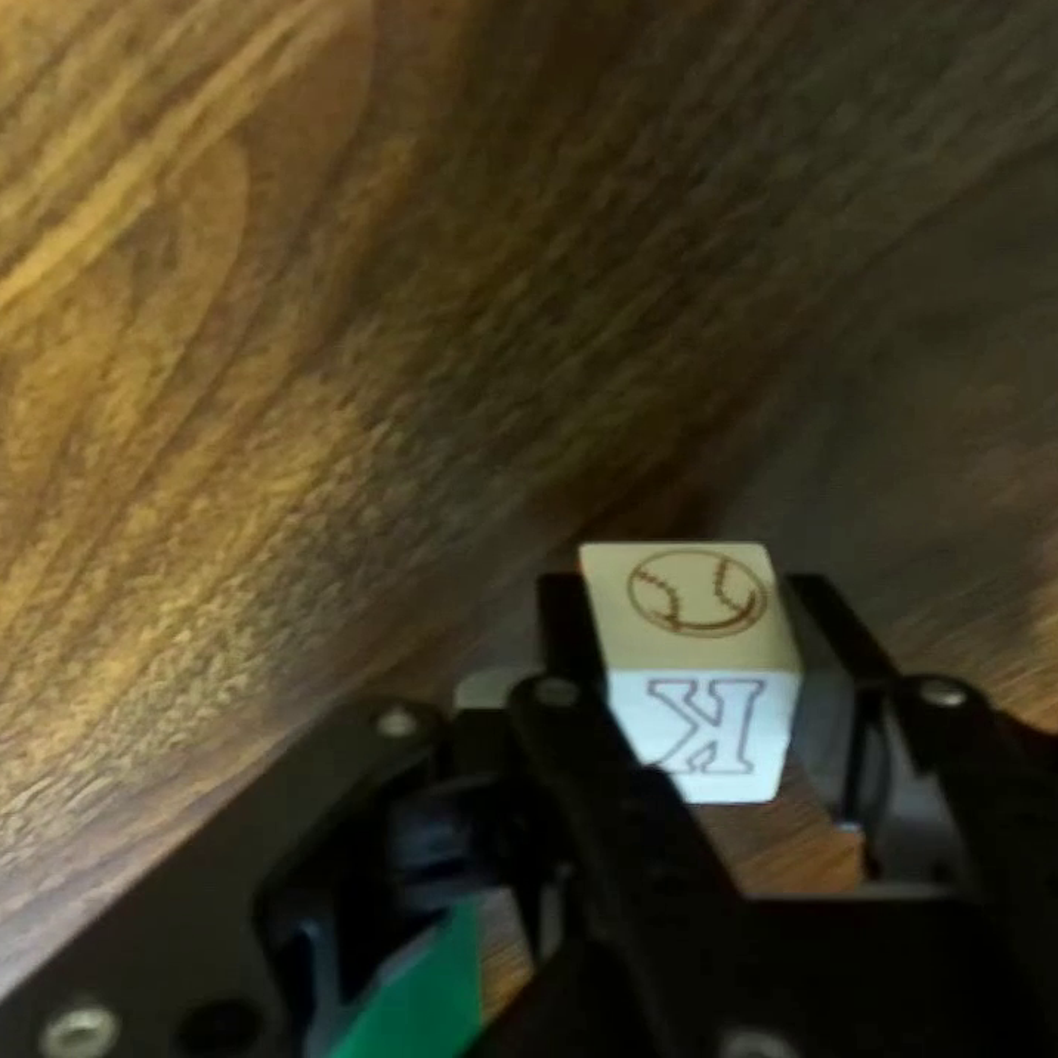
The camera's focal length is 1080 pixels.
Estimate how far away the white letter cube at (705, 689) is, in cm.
16.2
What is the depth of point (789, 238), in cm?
16.3
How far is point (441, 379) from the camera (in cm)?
17.3
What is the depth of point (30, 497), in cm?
18.2
